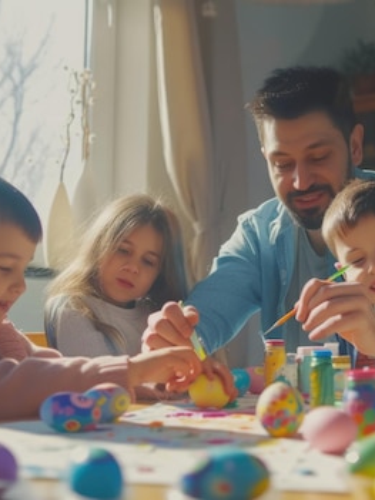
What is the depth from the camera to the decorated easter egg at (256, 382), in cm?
154.2
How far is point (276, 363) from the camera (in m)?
1.479
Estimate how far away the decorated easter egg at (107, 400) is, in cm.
109.0
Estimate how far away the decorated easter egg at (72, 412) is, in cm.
102.9
